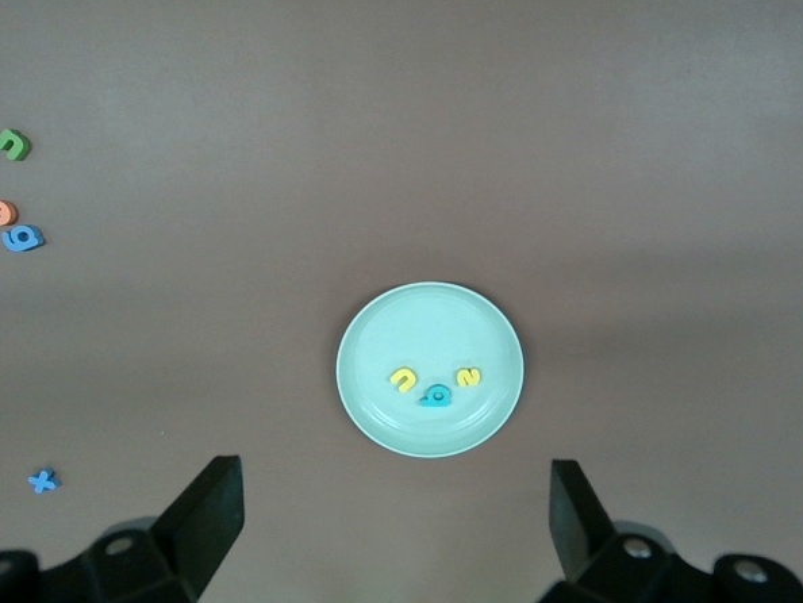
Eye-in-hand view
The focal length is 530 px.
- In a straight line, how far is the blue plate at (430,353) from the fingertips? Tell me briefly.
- Right now, the blue plate at (430,353) is 40.9 centimeters from the gripper tips.
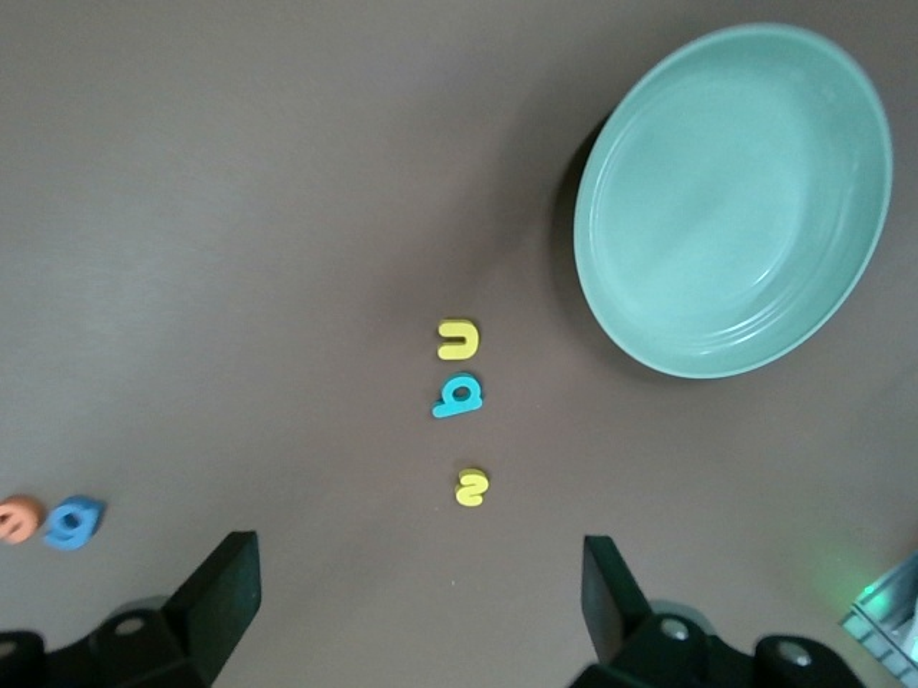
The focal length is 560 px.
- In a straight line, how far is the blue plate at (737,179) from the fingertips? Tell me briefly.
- Right now, the blue plate at (737,179) is 29.5 centimeters from the gripper tips.
